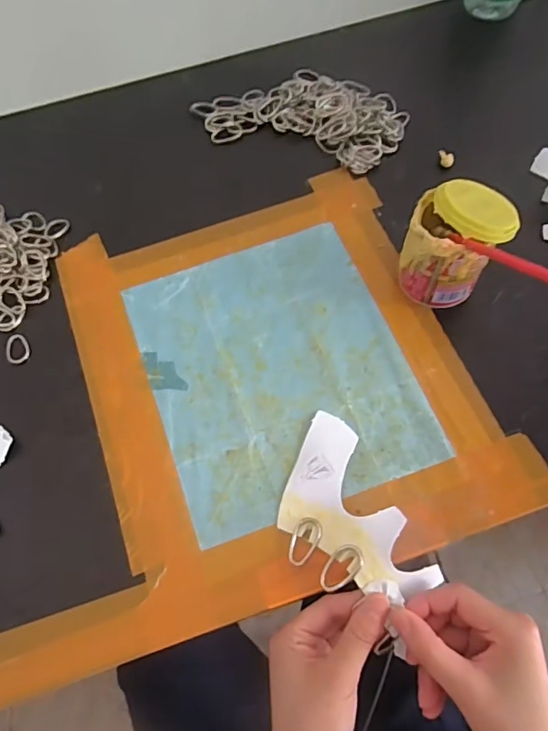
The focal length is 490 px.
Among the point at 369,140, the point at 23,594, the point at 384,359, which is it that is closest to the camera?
the point at 23,594

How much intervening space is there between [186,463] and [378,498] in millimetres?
147

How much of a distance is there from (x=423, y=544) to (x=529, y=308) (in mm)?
220

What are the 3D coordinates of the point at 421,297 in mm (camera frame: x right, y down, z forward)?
(125, -55, 421)

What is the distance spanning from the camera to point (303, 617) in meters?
0.308

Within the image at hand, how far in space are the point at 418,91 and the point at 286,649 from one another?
65.9cm

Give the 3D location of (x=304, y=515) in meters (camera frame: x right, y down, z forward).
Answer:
(0.022, 0.109, 0.340)

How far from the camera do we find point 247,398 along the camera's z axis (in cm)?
39.3

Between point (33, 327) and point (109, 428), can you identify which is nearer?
point (109, 428)

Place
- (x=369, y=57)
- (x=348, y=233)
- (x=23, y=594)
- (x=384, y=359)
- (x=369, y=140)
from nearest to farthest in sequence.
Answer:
(x=23, y=594) < (x=384, y=359) < (x=348, y=233) < (x=369, y=140) < (x=369, y=57)

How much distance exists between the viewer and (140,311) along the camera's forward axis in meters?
0.438

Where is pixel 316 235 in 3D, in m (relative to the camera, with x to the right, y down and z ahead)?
(0.040, -0.120, 0.474)

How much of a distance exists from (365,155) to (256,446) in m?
0.324

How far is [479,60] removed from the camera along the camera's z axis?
66.7 cm

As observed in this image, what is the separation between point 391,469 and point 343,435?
4.4 centimetres

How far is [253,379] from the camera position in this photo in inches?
15.78

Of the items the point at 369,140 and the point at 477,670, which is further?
the point at 369,140

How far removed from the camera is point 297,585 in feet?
1.048

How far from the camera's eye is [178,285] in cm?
45.3

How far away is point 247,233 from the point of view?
483mm

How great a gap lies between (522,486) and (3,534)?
0.383m

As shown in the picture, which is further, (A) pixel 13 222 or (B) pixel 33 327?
(A) pixel 13 222

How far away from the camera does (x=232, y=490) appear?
1.166ft
